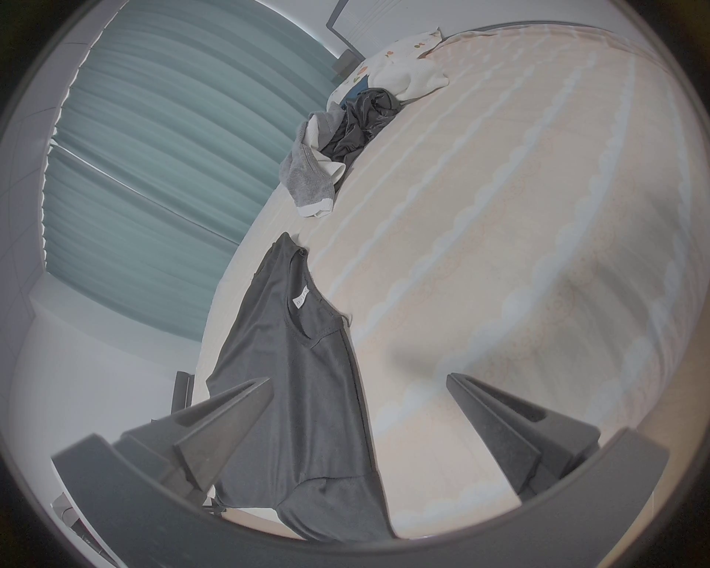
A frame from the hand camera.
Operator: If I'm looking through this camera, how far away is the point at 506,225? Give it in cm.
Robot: 11.5cm
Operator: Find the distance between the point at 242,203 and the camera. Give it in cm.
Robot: 135.7cm
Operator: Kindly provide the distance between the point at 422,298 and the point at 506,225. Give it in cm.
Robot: 8.5cm
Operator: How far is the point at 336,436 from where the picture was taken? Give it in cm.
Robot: 14.4cm
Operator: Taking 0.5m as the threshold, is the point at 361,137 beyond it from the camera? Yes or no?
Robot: No
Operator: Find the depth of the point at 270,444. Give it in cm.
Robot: 20.0cm
